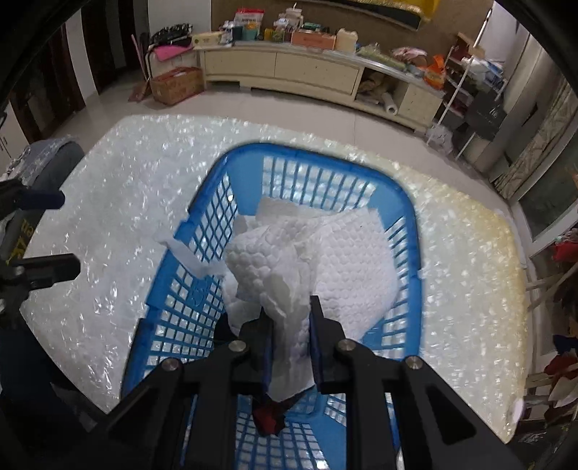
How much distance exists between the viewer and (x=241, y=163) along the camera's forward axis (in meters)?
0.18

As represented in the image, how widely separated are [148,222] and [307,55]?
143.1 centimetres

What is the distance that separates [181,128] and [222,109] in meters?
1.03

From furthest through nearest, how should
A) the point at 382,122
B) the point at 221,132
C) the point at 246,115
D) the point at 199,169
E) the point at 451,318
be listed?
1. the point at 382,122
2. the point at 246,115
3. the point at 221,132
4. the point at 199,169
5. the point at 451,318

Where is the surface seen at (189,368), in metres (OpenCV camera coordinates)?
(-0.037, 0.044, 0.065)

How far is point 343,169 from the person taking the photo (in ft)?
0.67

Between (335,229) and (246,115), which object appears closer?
(335,229)

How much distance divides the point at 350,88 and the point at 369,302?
1.57m

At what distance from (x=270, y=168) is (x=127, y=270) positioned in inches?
9.44

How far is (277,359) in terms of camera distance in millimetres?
95

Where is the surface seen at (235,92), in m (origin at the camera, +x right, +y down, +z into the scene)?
(-0.409, -1.134, 1.313)

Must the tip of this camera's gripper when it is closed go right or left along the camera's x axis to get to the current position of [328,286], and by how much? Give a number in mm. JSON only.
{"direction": "right", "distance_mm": 19}

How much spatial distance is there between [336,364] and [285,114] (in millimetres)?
1424

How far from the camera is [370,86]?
1.26 m

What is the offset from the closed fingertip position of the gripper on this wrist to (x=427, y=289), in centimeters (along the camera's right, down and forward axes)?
(20.5, 3.0, 15.6)

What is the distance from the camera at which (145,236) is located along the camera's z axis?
0.27 meters

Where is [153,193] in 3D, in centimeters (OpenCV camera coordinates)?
(-22.8, -8.7, 30.9)

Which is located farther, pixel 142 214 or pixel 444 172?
pixel 444 172

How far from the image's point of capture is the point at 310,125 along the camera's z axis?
1.17 meters

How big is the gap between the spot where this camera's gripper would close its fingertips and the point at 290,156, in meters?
0.14

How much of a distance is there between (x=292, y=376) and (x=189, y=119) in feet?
1.77

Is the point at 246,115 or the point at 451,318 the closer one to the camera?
the point at 451,318

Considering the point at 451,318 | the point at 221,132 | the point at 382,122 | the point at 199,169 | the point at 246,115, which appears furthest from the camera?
the point at 382,122

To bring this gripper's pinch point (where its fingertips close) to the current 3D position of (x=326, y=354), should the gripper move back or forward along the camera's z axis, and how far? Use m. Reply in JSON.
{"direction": "back", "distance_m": 0.054}

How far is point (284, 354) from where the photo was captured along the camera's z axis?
94mm

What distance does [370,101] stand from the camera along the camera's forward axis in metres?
1.28

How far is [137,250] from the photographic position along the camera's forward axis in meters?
0.26
